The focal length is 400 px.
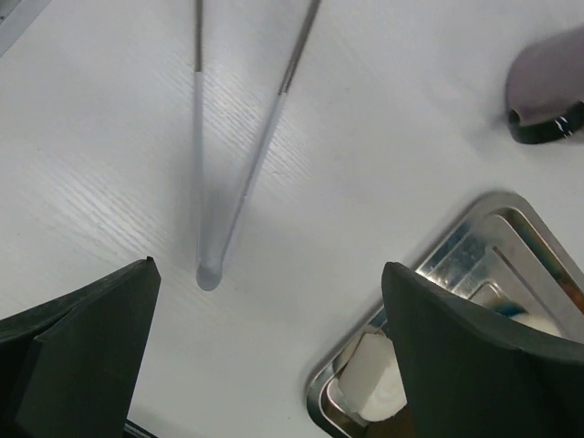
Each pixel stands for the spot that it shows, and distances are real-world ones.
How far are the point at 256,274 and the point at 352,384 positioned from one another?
116mm

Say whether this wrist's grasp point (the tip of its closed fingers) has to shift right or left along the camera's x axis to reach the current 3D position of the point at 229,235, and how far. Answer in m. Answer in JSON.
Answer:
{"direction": "left", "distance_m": 0.039}

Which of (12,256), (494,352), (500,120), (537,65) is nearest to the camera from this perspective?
(494,352)

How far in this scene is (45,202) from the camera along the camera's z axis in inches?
10.40

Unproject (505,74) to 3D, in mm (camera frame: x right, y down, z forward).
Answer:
(172, -117, 323)

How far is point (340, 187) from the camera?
0.309 meters

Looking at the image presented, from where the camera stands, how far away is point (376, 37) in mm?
295

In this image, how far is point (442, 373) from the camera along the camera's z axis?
0.094 meters

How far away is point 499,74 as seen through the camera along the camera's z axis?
0.322 m

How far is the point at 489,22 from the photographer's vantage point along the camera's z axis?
1.024ft

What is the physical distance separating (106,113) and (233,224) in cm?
11.5

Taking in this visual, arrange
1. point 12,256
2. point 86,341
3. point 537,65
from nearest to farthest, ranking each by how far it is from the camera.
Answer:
1. point 86,341
2. point 12,256
3. point 537,65

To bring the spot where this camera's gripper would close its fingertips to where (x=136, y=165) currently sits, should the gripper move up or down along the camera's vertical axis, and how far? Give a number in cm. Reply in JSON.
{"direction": "up", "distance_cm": 5.5}

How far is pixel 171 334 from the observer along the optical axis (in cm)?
30.0

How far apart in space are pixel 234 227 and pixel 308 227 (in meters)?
0.058

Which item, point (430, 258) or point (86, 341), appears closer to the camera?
point (86, 341)

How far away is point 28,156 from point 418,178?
28.4 centimetres

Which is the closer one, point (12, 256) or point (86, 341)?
point (86, 341)

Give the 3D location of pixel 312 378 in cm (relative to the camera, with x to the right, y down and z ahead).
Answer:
(1.7, 13.4, 33.2)

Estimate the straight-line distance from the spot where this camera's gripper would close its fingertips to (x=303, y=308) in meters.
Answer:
0.180

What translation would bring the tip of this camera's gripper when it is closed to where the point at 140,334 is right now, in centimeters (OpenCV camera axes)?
(-4.2, 2.0, -2.1)

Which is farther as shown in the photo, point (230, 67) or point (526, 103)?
point (526, 103)

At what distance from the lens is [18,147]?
25.5cm

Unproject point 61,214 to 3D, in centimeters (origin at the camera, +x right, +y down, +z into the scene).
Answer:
(-15.9, -0.3, 26.8)

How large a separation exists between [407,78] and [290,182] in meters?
0.120

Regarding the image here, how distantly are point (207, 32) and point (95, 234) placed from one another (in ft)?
0.527

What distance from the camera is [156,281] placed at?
0.147 metres
